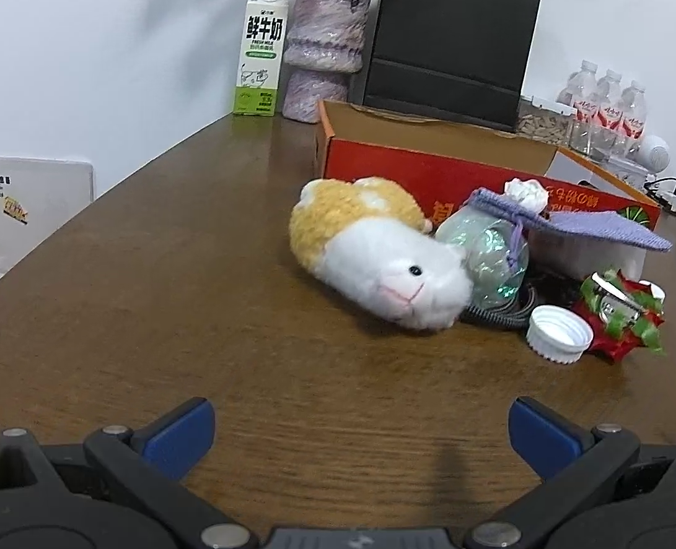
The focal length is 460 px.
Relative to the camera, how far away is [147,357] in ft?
0.68

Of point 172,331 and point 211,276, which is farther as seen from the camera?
point 211,276

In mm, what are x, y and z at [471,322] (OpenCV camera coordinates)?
(80, 29, 270)

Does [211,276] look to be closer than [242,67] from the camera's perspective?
Yes

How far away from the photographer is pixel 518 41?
64.9cm

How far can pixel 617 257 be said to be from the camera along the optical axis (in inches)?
10.80

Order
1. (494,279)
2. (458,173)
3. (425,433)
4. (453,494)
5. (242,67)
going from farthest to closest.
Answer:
(242,67), (458,173), (494,279), (425,433), (453,494)

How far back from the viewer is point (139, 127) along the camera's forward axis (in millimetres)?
876

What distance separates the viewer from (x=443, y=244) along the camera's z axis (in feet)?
0.84

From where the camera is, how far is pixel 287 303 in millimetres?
264

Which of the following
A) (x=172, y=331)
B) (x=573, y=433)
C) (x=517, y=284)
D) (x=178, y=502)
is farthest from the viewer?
(x=517, y=284)

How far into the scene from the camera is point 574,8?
699mm

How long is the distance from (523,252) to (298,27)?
59.9 cm

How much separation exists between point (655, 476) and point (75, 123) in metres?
1.10

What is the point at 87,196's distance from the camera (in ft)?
3.11

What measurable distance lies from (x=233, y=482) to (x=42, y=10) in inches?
42.86

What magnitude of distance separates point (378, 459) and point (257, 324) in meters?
0.10

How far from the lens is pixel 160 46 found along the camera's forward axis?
0.80 metres

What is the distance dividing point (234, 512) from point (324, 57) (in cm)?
69.1

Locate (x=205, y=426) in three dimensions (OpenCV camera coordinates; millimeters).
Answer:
(-40, 45, 128)

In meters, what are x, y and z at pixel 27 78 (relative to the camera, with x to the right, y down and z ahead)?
(-0.723, -0.455, 0.823)

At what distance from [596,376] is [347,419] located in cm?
15.5

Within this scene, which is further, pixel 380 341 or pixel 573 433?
pixel 380 341
